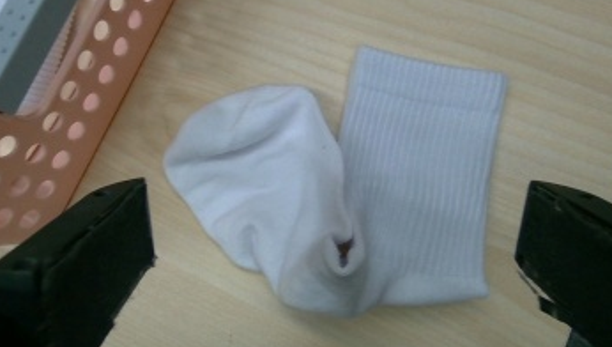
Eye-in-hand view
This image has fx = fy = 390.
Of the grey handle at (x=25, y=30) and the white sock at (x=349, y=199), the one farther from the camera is the white sock.
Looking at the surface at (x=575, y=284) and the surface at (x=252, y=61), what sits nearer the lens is the surface at (x=575, y=284).
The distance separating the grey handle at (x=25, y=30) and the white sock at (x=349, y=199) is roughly 139 millimetres.
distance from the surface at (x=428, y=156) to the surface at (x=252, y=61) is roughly 101 millimetres
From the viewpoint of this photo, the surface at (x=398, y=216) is 181 millimetres away.
